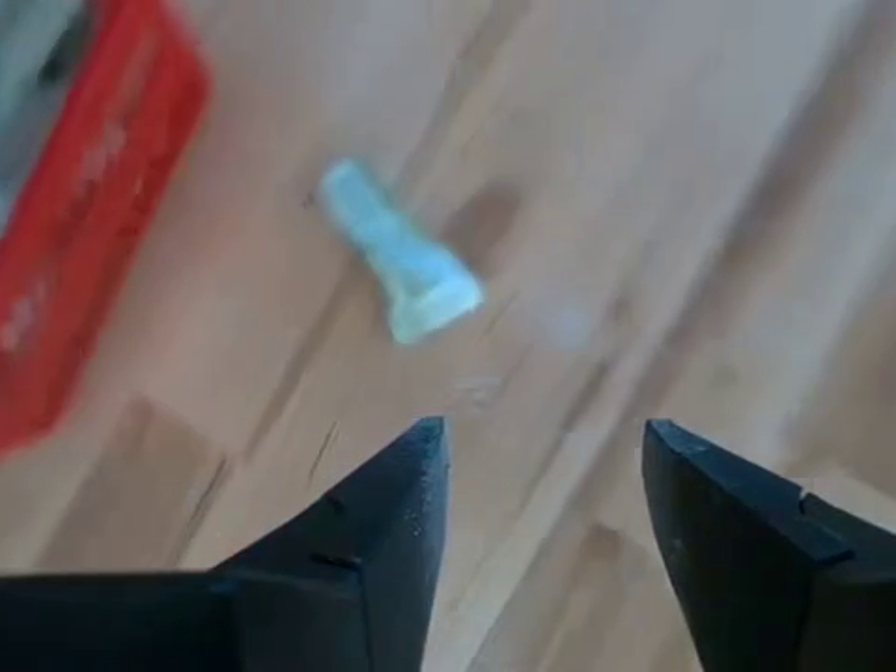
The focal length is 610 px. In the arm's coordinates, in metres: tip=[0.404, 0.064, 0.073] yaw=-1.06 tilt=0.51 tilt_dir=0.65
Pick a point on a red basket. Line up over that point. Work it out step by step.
Red basket: pixel (56, 269)
Going straight down, the gripper lands at: (550, 434)
Gap right in the picture ≈ -0.128 m
Gap up in the picture ≈ 0.043 m
Picture right, in the arm's axes = (cos(yaw), sin(yaw)) = (cos(-1.06), sin(-1.06)) = (0.489, -0.872)
Picture up, in the arm's axes = (-sin(yaw), cos(yaw)) = (0.872, 0.489)
Move = gap right * picture right + gap up * picture up = -0.128 * (0.489, -0.872) + 0.043 * (0.872, 0.489) = (-0.025, 0.133) m
Target = tip + move = (0.404, 0.064) + (-0.025, 0.133) = (0.379, 0.197) m
Distance to move = sqrt((-0.025)^2 + 0.133^2) = 0.135 m
Already lined up (within 0.02 m)? 0.135 >= 0.02, so no
